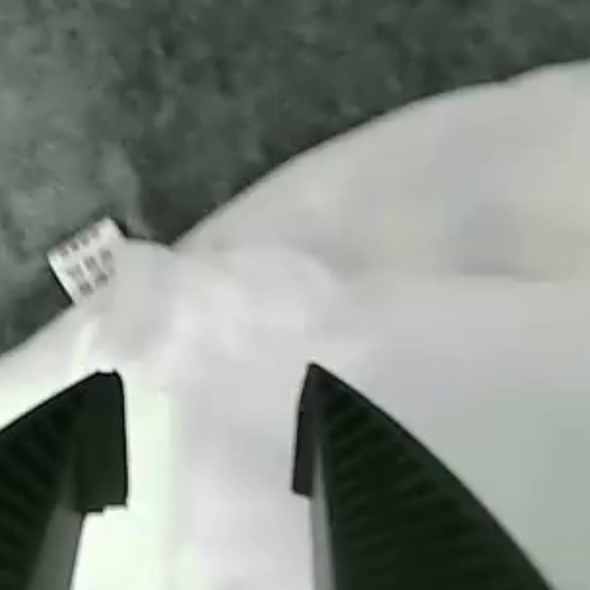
Is the white shirt at pixel (491, 295) most distant from the left or right edge of the photo? Answer: left
If the camera rolled a half turn around its lens axis, which side of the image would the white shirt at pixel (491, 295) be on, left or right? Answer: left
